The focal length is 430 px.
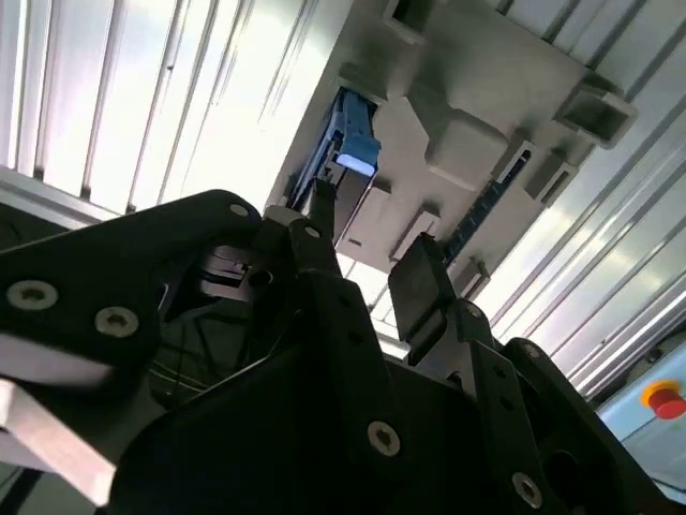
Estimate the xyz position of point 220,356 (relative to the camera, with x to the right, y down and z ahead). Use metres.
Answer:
(-0.418, 0.351, 1.473)

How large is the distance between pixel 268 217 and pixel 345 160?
2.77 inches

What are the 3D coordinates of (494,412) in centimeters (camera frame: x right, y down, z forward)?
(2.9, 3.0, 8.0)

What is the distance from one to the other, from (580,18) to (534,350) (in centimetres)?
28.1

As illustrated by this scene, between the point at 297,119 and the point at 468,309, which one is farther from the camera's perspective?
the point at 297,119

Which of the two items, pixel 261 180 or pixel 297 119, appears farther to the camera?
pixel 261 180

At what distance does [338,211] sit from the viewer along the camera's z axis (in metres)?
0.200

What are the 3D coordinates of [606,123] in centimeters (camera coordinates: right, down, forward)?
(18.3, -9.1, 29.1)

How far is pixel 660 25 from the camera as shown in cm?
29.2

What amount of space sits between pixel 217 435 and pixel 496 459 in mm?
45

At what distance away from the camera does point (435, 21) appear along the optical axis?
29.0cm

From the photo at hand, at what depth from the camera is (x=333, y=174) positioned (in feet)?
0.626

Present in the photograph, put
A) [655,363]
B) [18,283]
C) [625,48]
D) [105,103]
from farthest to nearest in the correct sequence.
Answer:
[655,363], [105,103], [625,48], [18,283]

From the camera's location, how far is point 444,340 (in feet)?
0.375

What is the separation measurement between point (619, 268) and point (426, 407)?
1.297 ft

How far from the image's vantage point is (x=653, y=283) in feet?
1.313

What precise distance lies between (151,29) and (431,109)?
0.213 m

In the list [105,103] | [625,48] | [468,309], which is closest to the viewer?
[468,309]

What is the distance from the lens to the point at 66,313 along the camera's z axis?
0.061 meters

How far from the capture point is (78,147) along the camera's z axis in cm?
35.0

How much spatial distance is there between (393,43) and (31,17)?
26.0 centimetres

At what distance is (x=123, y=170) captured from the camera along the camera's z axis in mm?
360
